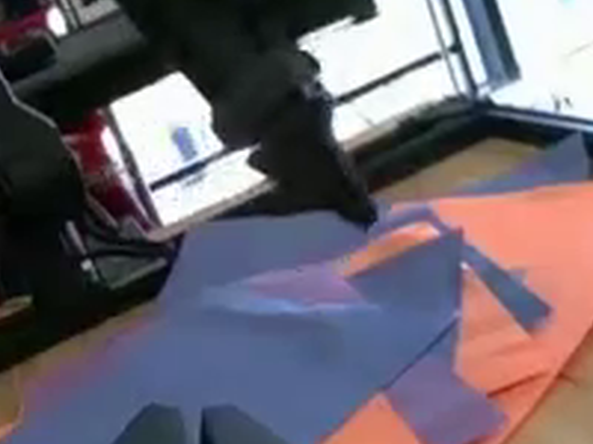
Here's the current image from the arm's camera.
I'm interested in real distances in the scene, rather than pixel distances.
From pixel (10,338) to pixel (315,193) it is thirty-five centimetres.
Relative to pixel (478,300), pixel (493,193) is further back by fourteen centimetres.
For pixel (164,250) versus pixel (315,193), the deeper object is pixel (164,250).
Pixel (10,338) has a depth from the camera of seventy-five centimetres.
